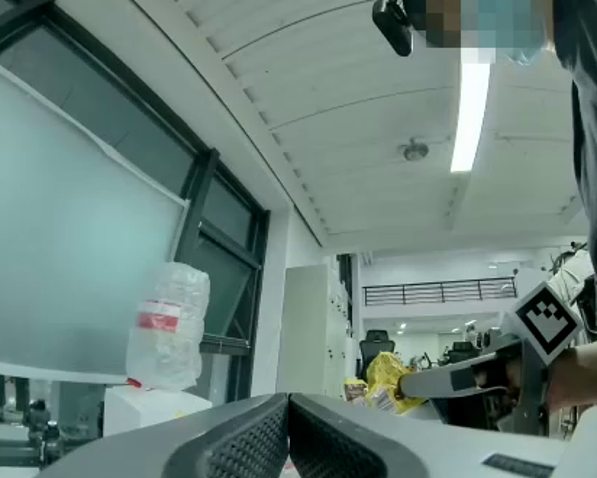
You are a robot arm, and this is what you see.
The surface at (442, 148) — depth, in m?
2.268 m
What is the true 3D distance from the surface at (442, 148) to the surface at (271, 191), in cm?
202.9 cm
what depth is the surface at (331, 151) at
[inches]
97.2 in
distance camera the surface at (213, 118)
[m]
1.721 m
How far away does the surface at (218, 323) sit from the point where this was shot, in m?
1.873 m
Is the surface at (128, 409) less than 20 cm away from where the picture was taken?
Nope
